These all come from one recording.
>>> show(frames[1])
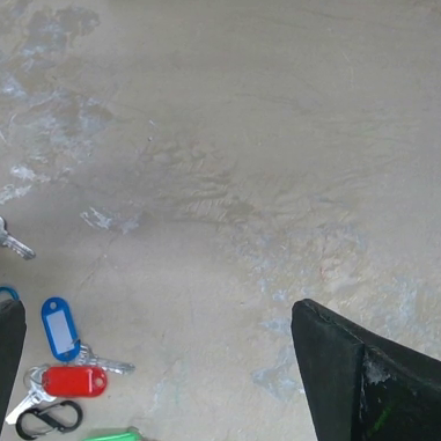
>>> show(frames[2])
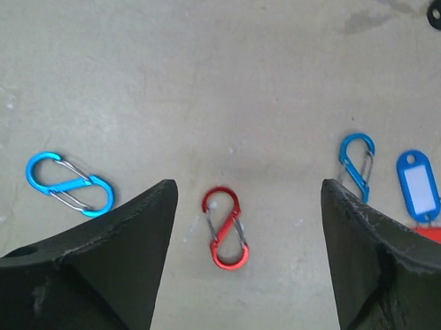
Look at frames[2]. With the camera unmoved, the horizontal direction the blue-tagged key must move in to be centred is left.
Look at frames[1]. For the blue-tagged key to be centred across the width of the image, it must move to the right.
